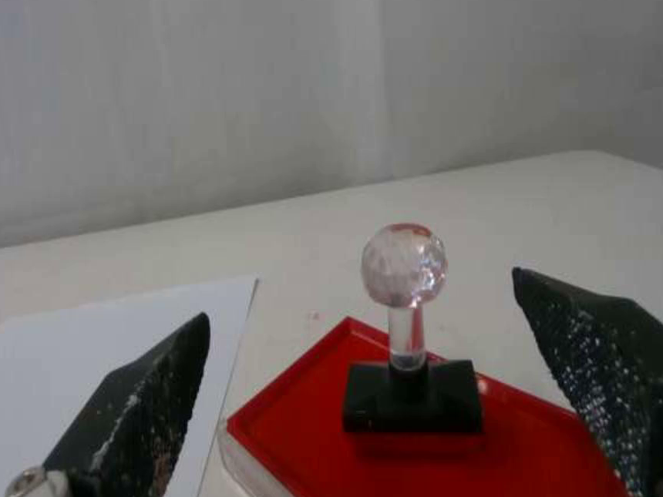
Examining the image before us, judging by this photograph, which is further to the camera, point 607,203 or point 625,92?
point 625,92

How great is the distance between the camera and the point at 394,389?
0.479 feet

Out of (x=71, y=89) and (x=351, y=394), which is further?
(x=71, y=89)

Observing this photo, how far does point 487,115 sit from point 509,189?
9.9 centimetres

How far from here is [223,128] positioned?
0.43 m

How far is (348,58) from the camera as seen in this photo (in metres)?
0.41

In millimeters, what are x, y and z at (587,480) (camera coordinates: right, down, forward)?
(82, 56, 118)

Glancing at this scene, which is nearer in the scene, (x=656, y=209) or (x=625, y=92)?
(x=656, y=209)

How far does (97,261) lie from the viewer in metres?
0.36

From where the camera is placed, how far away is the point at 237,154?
1.438 ft

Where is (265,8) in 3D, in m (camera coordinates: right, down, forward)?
(-0.070, -0.192, 0.396)

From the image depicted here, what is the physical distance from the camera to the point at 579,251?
0.25 meters

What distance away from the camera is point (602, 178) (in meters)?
0.35

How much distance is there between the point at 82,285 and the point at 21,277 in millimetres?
87

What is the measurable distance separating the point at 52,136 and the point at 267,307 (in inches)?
13.85

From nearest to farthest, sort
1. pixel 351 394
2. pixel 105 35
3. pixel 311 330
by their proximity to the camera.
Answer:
pixel 351 394
pixel 311 330
pixel 105 35

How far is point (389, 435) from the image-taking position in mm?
140

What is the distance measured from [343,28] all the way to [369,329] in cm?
29.7

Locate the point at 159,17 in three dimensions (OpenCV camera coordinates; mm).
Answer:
(-183, -185, 397)

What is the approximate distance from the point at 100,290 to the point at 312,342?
200mm

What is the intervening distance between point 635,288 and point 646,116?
1.092 ft

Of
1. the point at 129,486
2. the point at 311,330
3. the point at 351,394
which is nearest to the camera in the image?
the point at 129,486

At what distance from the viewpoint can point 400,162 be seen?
44.3 centimetres
